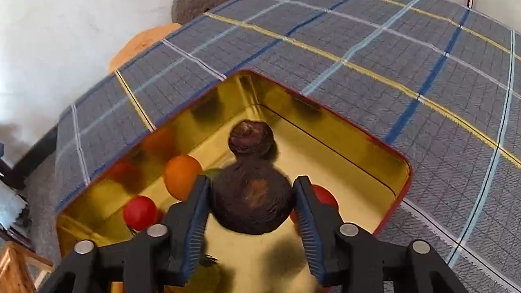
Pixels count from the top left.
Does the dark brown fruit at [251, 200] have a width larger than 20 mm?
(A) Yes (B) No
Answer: A
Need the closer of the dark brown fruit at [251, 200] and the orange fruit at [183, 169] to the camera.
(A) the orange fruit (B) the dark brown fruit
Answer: B
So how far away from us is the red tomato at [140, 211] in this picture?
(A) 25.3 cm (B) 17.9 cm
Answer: B
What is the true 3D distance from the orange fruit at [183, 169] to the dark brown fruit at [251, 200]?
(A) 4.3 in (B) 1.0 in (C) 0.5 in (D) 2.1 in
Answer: A
